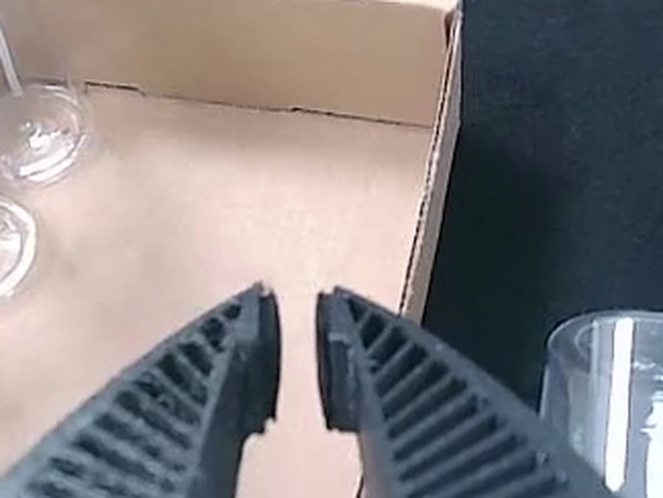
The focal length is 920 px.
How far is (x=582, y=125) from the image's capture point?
10.56 inches

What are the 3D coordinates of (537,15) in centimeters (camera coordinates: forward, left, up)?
(28.9, -6.6, 7.5)

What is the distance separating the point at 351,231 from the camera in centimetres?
27.4

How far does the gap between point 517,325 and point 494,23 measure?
0.103 m

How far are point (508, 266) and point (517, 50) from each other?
7.5 cm

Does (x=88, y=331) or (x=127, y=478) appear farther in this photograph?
(x=88, y=331)

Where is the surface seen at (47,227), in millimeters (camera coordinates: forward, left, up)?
(287, 87, 7)

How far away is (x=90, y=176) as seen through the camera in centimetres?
29.5

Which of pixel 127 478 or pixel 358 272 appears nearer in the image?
pixel 127 478

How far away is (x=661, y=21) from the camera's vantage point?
28.1 centimetres

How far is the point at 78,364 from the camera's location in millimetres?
264

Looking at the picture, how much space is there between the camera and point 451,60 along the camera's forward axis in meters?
0.243

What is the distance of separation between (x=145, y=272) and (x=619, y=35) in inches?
6.37

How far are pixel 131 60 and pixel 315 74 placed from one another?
0.062 m

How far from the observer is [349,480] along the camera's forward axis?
24.2 centimetres

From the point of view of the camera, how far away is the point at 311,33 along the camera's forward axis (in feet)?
0.856

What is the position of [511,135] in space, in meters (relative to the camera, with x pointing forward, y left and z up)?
(0.271, -0.053, 0.033)

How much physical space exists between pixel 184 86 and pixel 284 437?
11.9 cm

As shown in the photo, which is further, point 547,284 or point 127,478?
point 547,284

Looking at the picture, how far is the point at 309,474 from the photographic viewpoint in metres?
0.244

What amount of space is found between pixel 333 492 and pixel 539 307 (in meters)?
0.071
